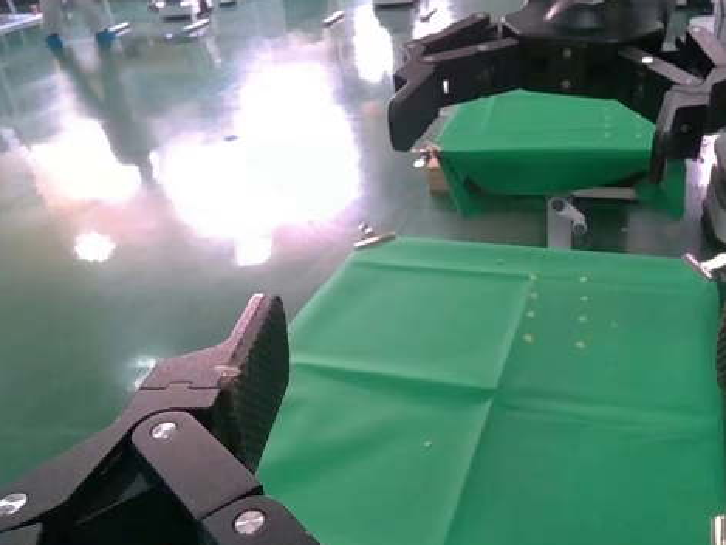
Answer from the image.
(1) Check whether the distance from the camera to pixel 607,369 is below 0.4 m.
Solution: No.
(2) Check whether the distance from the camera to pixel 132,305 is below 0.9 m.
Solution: No.
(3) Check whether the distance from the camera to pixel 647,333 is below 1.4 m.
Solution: Yes.
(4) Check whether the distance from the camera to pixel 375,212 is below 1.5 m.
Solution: No.
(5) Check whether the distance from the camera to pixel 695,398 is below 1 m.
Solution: Yes.
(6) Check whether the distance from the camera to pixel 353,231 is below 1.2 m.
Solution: No.
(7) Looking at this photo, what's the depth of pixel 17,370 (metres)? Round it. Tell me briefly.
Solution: The depth at pixel 17,370 is 2.1 m.
